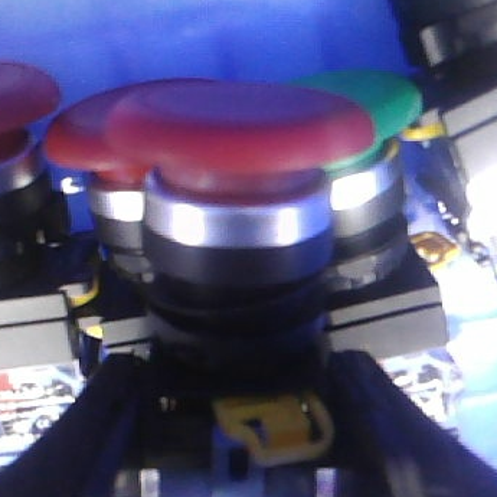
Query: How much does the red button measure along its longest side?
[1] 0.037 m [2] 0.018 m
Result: 1
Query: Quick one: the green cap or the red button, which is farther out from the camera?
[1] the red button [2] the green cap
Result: 2
